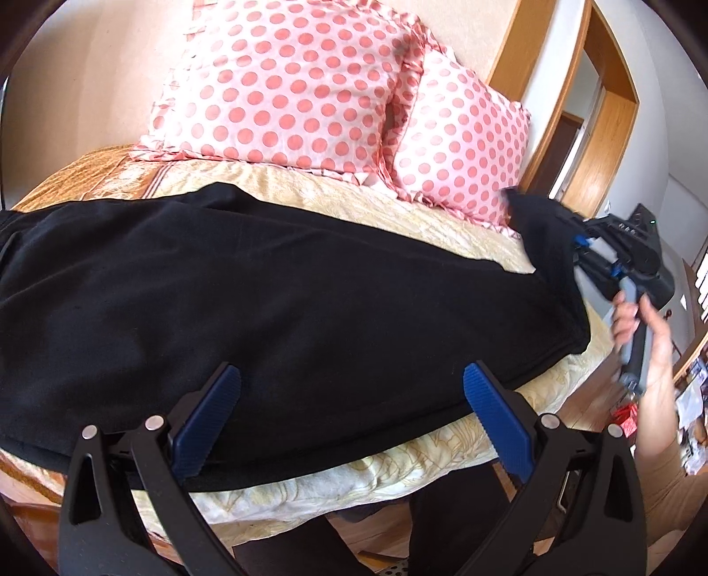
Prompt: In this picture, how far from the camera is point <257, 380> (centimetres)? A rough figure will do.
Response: about 13cm

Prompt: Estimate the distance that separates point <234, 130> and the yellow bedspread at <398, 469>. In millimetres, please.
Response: about 499mm

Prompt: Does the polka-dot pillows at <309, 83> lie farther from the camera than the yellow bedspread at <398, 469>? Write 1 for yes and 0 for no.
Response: 1

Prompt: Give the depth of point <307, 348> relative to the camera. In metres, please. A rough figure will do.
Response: about 0.15m

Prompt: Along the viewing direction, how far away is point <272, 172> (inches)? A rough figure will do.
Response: about 16in

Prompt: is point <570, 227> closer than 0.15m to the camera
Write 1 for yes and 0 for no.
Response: 0

